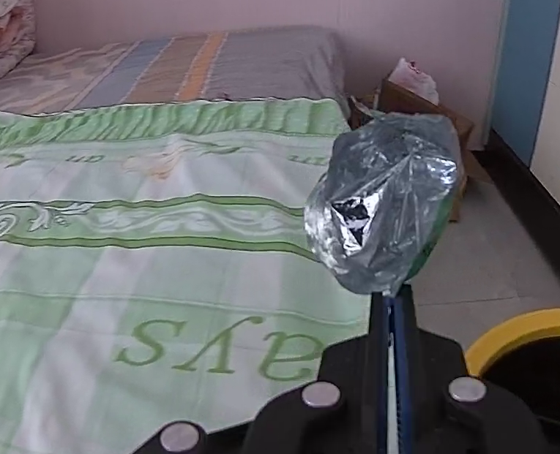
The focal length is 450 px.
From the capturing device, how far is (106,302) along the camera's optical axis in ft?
1.31

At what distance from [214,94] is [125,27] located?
87.9 centimetres

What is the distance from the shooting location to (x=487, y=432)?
64 millimetres

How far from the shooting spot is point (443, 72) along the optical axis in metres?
1.52

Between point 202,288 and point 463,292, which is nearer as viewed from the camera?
point 202,288

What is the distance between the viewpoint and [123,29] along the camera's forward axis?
1502mm

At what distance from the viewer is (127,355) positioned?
1.134 feet

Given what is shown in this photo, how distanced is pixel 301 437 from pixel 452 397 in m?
0.03

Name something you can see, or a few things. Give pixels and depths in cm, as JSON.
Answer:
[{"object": "bed", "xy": [18, 281], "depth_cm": 42.9}, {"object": "snack packet", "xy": [384, 223], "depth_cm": 11.5}]

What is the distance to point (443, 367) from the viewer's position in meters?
0.09

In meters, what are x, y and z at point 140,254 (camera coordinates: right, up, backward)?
(-0.147, -0.029, -0.457)

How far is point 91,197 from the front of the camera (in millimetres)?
569

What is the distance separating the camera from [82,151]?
27.49 inches

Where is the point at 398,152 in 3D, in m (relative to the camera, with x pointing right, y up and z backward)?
(0.032, 0.020, -0.117)

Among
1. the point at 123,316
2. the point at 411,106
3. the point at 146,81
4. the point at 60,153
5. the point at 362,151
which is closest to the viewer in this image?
the point at 362,151

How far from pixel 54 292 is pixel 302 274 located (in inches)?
10.05

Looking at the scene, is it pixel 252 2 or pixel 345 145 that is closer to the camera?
pixel 345 145

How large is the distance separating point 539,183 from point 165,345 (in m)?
1.28
